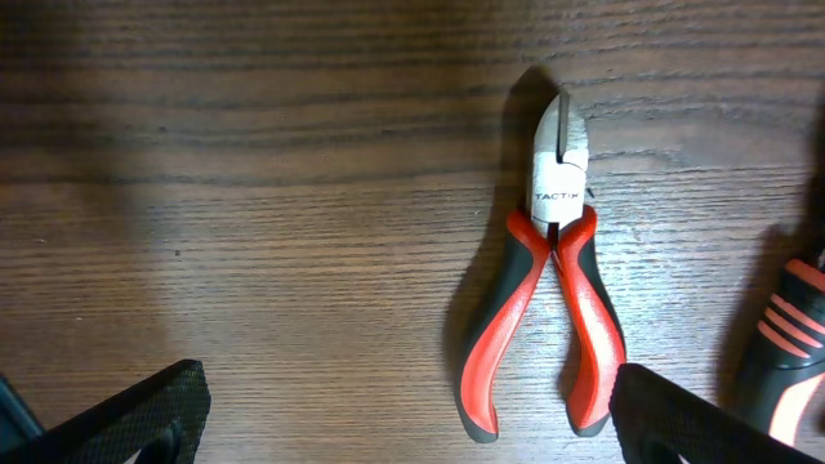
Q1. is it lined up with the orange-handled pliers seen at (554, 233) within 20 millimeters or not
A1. no

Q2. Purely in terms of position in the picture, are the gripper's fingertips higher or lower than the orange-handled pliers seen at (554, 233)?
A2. The gripper's fingertips are lower in the picture.

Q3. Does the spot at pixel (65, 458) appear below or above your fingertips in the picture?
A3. The spot at pixel (65, 458) appears below the fingertips in the picture.

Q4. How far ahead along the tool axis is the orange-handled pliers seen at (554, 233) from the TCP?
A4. Measured along the approach axis, the fingertips are short of the orange-handled pliers seen at (554, 233) by 0.023 meters.

